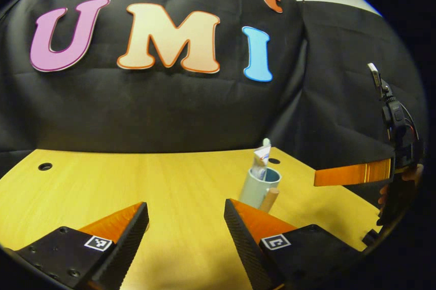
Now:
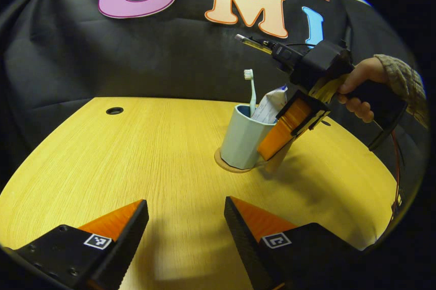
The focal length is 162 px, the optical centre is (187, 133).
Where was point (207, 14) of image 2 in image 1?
[120, 60]
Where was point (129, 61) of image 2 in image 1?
[55, 116]
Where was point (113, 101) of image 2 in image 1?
[47, 155]
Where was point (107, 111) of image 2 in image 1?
[39, 167]
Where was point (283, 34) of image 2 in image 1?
[214, 68]
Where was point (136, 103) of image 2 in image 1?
[65, 158]
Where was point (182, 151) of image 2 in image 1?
[81, 215]
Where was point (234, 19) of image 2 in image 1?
[150, 61]
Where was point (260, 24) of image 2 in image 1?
[183, 61]
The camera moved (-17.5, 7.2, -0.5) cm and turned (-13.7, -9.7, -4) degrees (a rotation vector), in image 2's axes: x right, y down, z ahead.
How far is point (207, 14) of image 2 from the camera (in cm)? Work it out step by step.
In image 1: (120, 60)
Lens distortion: too large to triangulate
Estimated depth ~ 38.6 cm
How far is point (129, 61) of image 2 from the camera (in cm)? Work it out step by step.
In image 1: (55, 116)
Lens distortion: too large to triangulate
Estimated depth ~ 46.0 cm
